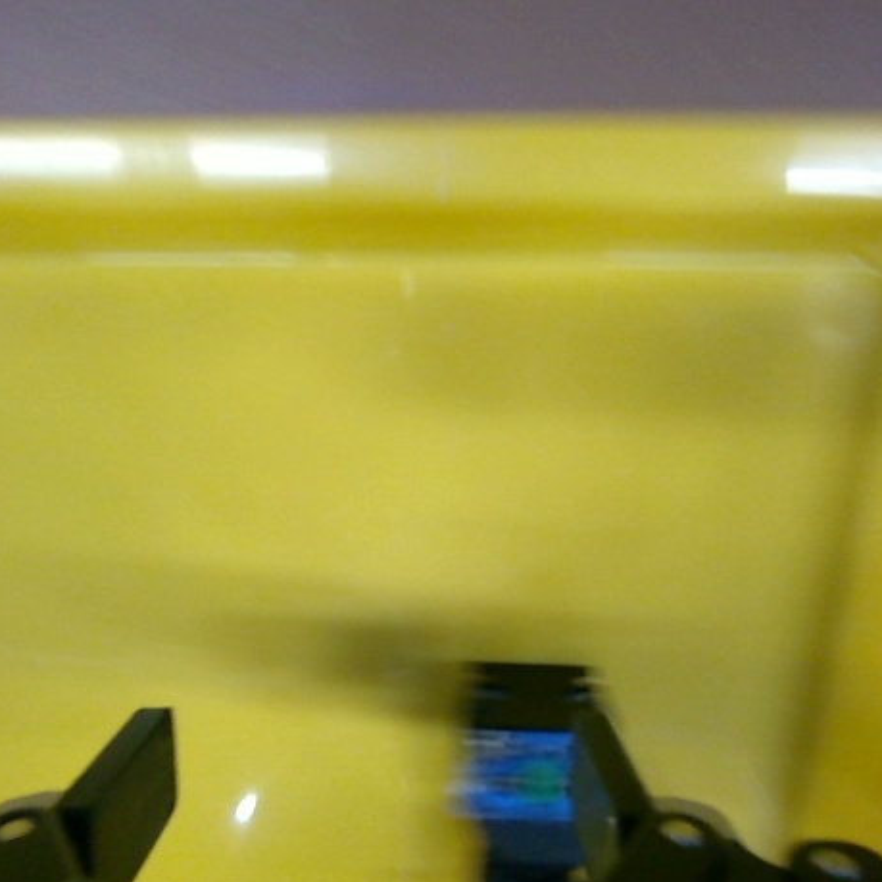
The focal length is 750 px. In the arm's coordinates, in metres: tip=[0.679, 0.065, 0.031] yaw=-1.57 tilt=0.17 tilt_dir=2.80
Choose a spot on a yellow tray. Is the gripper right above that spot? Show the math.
Yellow tray: pixel (252, 423)
Going straight down, the gripper lands at: (394, 655)
Error right in the image ≈ -0.033 m
Error up in the image ≈ 0.063 m
Image right, in the arm's axes = (cos(yaw), sin(yaw)) = (cos(-1.57), sin(-1.57)) = (0.001, -1.000)
Image up, in the arm's axes = (-sin(yaw), cos(yaw)) = (1.000, 0.001)
Move = error right × image right + error up × image up = -0.033 × (0.001, -1.000) + 0.063 × (1.000, 0.001) = (0.063, 0.033) m
Target = tip + move = (0.679, 0.065) + (0.063, 0.033) = (0.742, 0.098) m
Distance to move = √(0.063² + 0.033²) = 0.071 m
Lined up (within 0.02 m)? 0.071 ≥ 0.02, so no
